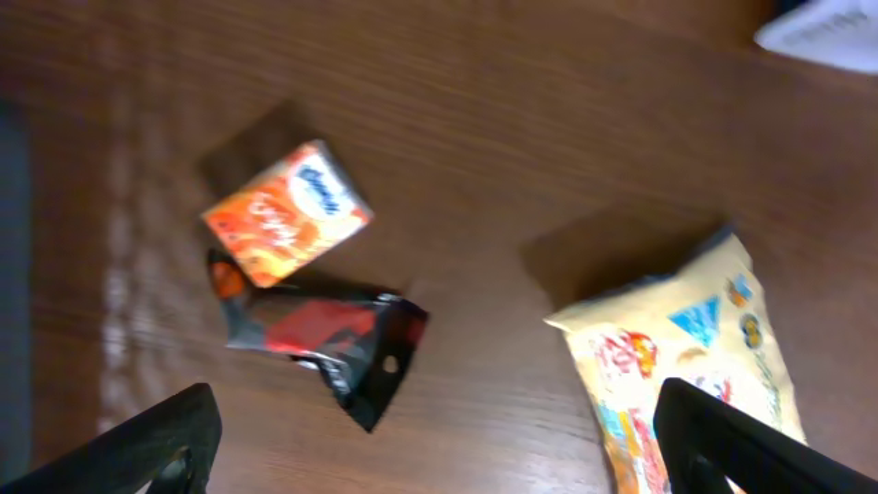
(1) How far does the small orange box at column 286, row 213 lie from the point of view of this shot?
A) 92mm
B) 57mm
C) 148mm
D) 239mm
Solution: D)
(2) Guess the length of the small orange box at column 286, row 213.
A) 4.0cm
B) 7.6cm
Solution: B)
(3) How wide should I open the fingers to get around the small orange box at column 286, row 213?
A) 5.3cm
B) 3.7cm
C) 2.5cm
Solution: A)
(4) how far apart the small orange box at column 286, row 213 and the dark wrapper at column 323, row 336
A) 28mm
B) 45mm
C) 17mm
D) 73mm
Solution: D)
